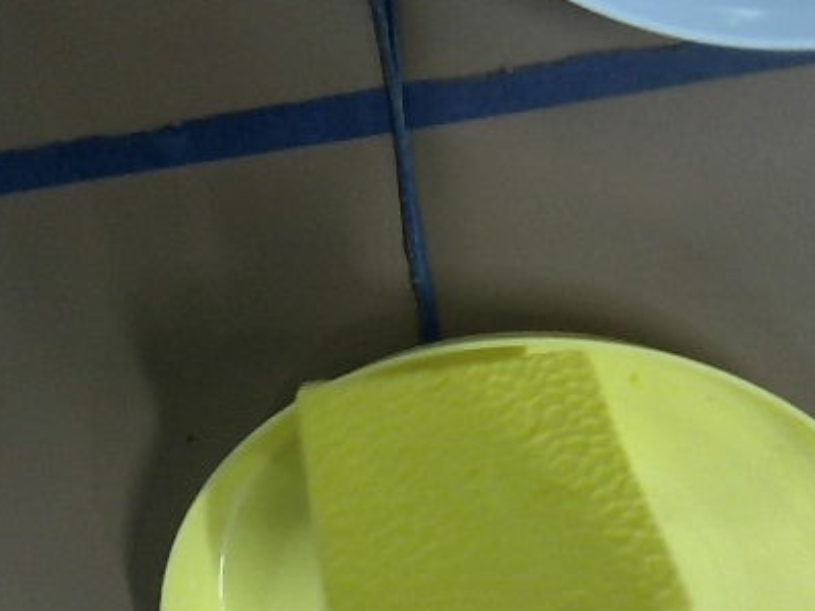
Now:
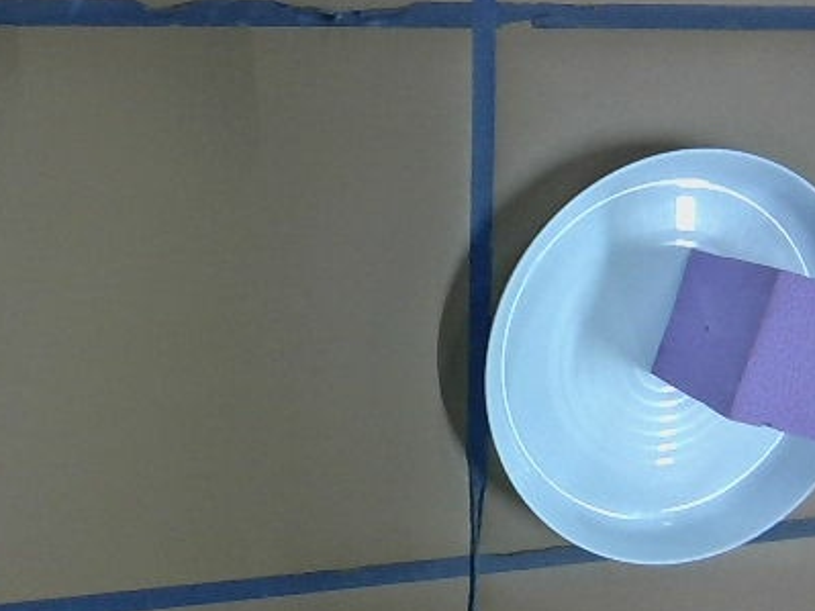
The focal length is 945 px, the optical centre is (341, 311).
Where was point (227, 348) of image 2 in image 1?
out of view
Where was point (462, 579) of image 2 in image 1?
[386, 134]
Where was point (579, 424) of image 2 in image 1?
out of view
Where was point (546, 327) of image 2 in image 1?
out of view
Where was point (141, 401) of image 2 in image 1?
out of view
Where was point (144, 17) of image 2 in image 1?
out of view
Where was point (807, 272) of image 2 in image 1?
out of view
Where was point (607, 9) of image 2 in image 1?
out of view
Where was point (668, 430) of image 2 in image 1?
out of view
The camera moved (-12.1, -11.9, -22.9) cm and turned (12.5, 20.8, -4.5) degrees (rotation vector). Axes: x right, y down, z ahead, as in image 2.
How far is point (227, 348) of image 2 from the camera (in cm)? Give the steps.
Same point in image 1: out of view, so can't triangulate
Estimated depth ≈ 38.9 cm
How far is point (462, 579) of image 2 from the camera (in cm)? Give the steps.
Same point in image 1: (386, 134)
Lens distortion: small
Without the rotation = (386, 134) rotated by (-12.5, -20.8, 4.5) degrees = (40, 331)
Disparity in x = 40 - 462 = -422 px
Pixels from centre = 40 - 341 = -301 px
Depth = (focal length × move right - pixels from centre × move ahead) / disparity = (945 × (-12.1) - (-301) × (-22.9)) / (-422) = (-11434.5 - 6892.9) / (-422) = -18327.4 / (-422) = 43.4 cm
